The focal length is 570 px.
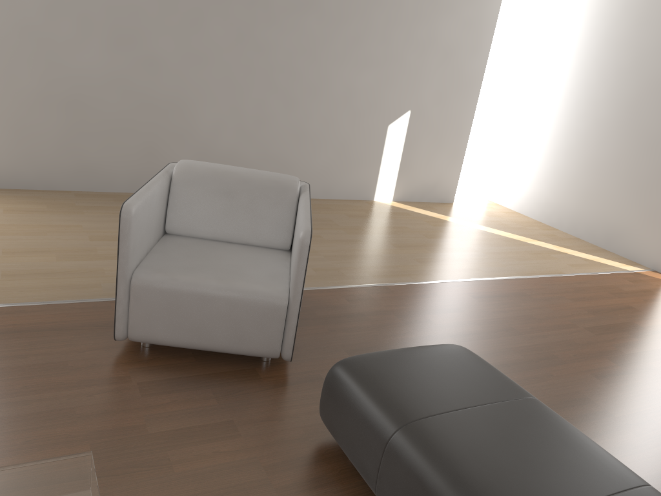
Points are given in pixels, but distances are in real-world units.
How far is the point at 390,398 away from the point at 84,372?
1241mm

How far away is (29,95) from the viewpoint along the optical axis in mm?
4116

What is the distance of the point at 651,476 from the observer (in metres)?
2.23

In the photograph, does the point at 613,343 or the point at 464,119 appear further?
the point at 464,119

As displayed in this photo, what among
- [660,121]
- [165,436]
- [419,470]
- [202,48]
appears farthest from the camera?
[660,121]

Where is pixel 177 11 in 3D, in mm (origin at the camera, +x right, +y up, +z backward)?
(-1169, 1799, -4364)

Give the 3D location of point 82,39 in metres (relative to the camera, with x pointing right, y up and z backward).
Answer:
(-1.80, 1.51, -4.14)

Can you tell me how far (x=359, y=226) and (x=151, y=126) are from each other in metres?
1.88

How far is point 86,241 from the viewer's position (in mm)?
3546

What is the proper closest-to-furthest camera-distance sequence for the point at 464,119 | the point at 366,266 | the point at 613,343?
1. the point at 613,343
2. the point at 366,266
3. the point at 464,119

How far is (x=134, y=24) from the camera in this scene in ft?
14.0

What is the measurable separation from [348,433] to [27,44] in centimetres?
364

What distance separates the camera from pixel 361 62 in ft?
17.1

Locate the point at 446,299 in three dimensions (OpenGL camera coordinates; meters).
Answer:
(0.73, -0.32, -3.63)

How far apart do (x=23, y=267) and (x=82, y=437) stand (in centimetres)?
149

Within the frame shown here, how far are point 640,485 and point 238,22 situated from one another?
420cm

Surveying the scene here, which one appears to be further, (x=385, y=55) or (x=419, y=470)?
(x=385, y=55)

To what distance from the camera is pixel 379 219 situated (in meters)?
5.17

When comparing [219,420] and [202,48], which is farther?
[202,48]

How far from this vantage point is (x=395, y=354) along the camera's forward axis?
2.11 meters

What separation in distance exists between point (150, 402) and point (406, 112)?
13.9 ft

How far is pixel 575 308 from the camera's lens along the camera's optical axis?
3853 mm

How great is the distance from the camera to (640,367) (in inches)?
124
